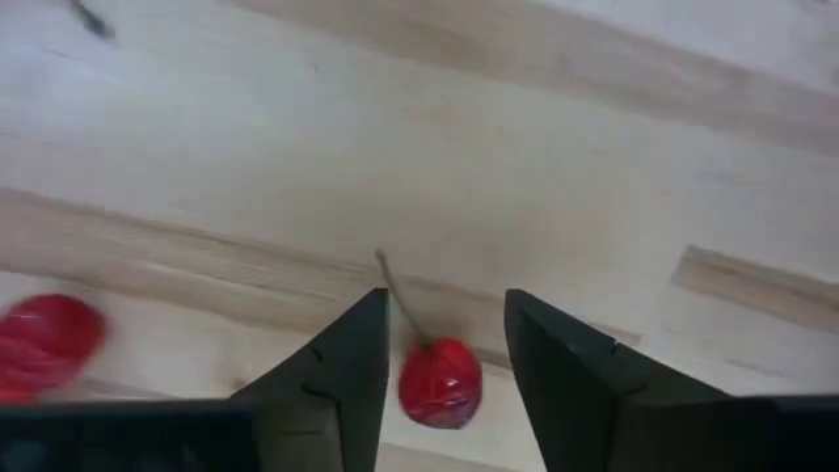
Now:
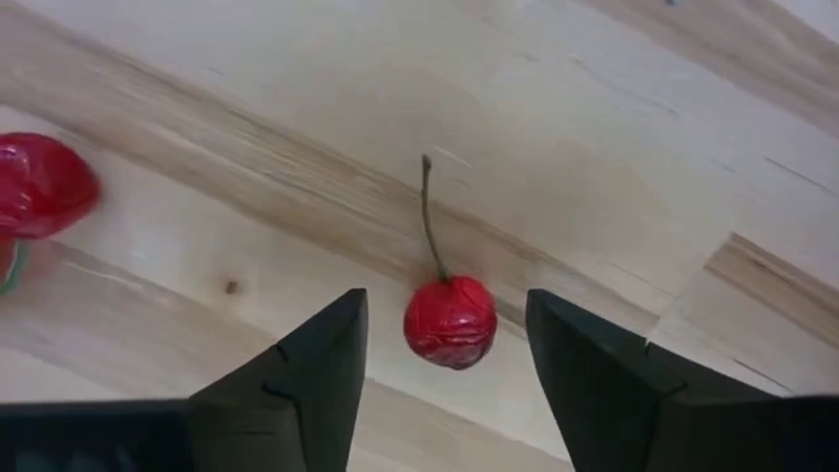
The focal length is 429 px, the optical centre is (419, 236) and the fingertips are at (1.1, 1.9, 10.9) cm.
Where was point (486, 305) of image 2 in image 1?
[469, 363]
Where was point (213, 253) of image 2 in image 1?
[214, 358]
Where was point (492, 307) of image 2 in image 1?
[475, 363]
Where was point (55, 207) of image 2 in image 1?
[73, 353]
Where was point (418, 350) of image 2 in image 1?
[417, 418]
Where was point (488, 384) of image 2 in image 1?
[488, 433]
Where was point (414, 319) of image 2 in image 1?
[407, 390]
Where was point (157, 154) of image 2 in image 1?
[152, 286]
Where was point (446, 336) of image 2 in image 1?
[437, 401]
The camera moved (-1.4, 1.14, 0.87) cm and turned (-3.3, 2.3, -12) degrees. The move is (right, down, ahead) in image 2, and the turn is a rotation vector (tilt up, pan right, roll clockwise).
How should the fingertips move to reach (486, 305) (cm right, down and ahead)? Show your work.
Same point in image 1: (469, 363)
Lens distortion: small
Corrected for the turn = (469, 363) rotated by (3.3, -2.3, 12) degrees = (427, 342)
Disparity in x = 427 − 486 = -59 px
Pixels from centre = 427 − 419 = 8 px
Depth = (focal length × move right − pixels from centre × move ahead) / disparity = (429 × (-1.4) − 8 × 0.87) / (-59) = (-600.6 − 6.96) / (-59) = -607.56 / (-59) = 10.3 cm
Right of the camera = (x − centre x) × depth / focal length = (486 − 419) × 10.3 / 429 = 1.6 cm
Down from the camera = (y − centre y) × depth / focal length = (305 − 236) × 10.3 / 429 = 1.7 cm
From the fingertips = (right, down, depth) − fingertips = (1.6, 1.7, 10.3) − (1.1, 1.9, 10.9) = (0.5, -0.2, -0.6) cm
Between the fingers? yes
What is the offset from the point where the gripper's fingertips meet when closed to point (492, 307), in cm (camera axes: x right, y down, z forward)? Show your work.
Same point in image 1: (475, 363)
Lens distortion: small
Corrected for the turn = (475, 363) rotated by (3.3, -2.3, 12) degrees = (432, 343)
Disparity in x = 432 − 492 = -60 px
Pixels from centre = 432 − 419 = 13 px
Depth = (focal length × move right − pixels from centre × move ahead) / disparity = (429 × (-1.4) − 13 × 0.87) / (-60) = (-600.6 − 11.31) / (-60) = -611.91 / (-60) = 10.2 cm
Right of the camera = (x − centre x) × depth / focal length = (492 − 419) × 10.2 / 429 = 1.7 cm
Down from the camera = (y − centre y) × depth / focal length = (307 − 236) × 10.2 / 429 = 1.7 cm
From the fingertips = (right, down, depth) − fingertips = (1.7, 1.7, 10.2) − (1.1, 1.9, 10.9) = (0.6, -0.2, -0.7) cm
Between the fingers? yes
